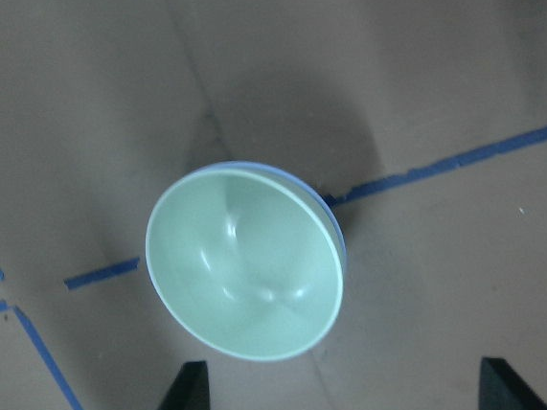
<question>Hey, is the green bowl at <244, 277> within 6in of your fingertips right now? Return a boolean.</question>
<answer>False</answer>
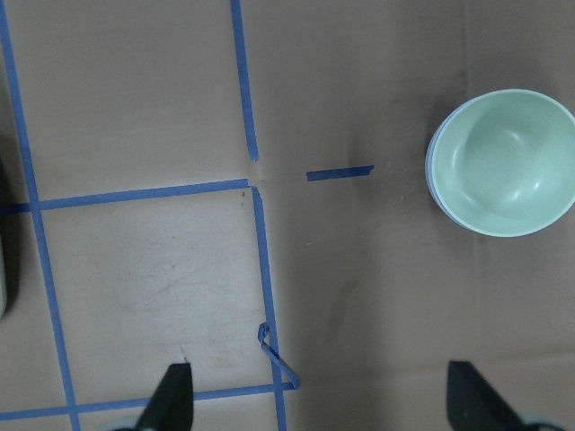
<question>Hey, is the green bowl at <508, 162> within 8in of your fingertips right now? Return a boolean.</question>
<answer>False</answer>
